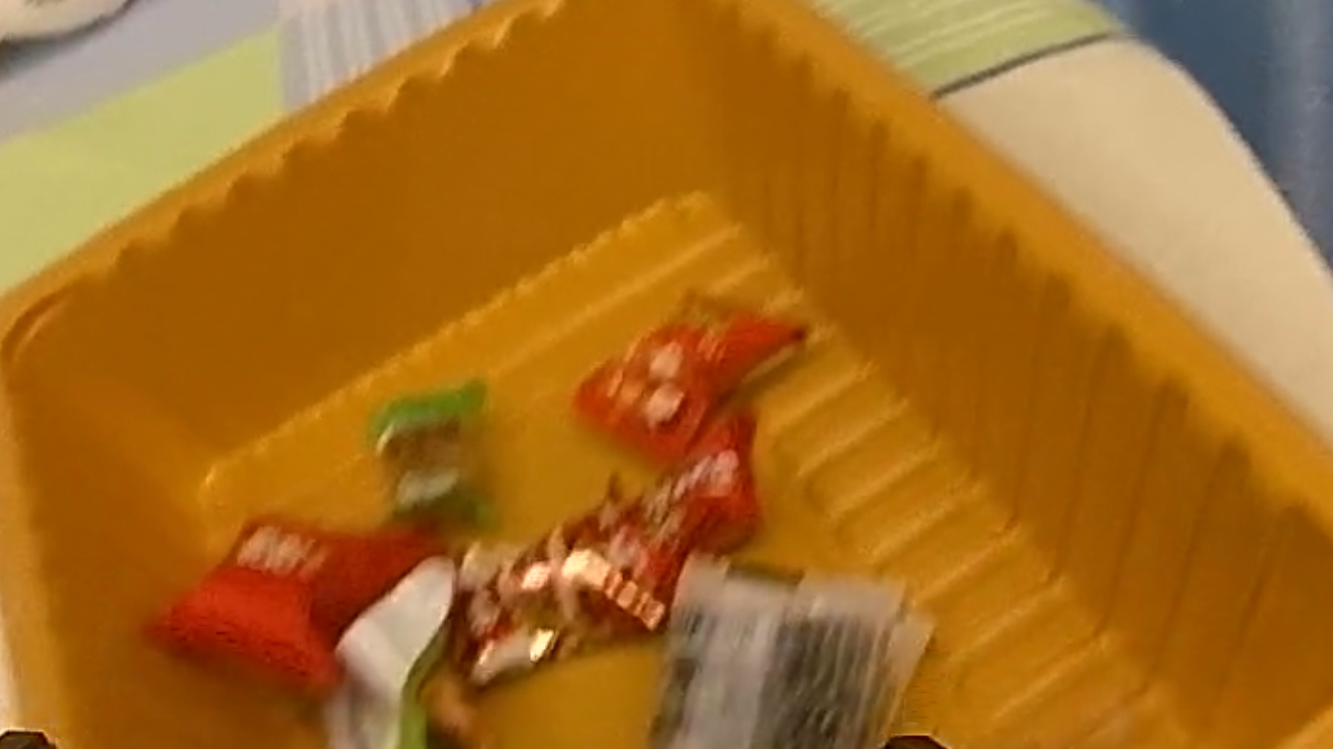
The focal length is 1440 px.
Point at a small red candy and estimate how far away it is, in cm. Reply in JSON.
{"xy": [655, 395], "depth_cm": 31.7}
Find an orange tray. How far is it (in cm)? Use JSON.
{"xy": [1176, 612], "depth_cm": 22.6}
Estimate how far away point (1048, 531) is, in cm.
26.2
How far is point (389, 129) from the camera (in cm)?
35.2
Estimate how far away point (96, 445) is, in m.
0.35
